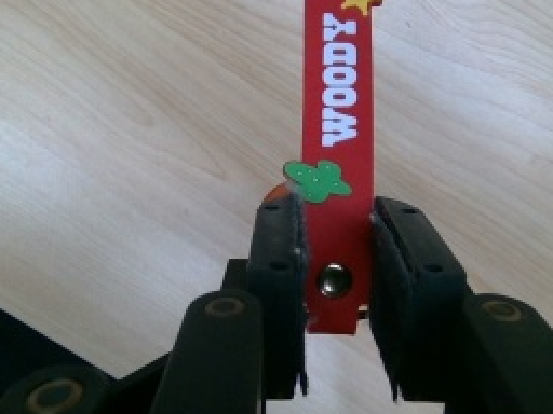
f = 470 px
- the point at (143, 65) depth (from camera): 255 millimetres.
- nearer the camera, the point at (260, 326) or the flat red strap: The point at (260, 326).
